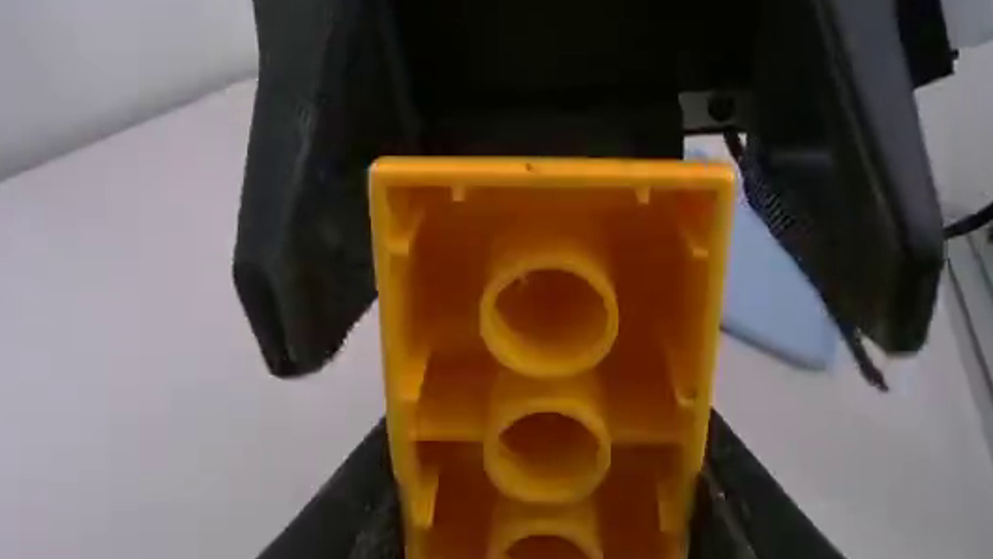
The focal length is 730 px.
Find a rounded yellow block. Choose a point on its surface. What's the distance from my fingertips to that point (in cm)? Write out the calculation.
Where the fingertips would meet: pixel (548, 443), depth ~ 9.5 cm
Rounded yellow block: pixel (548, 368), depth ~ 7.2 cm
Forward = object depth - fingertip depth = 7.2 - 9.5 = -2.3 cm
Right of the fingertips ~ 0.0 cm
Down from the fingertips ~ -1.6 cm
Total distance = sqrt(forward**2 + right**2 + down**2) = sqrt((-2.3)**2 + 0.0**2 + (-1.6)**2) = 2.8 cm
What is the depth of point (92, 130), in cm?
52.4
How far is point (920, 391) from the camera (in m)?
0.572
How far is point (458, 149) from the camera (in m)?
0.142
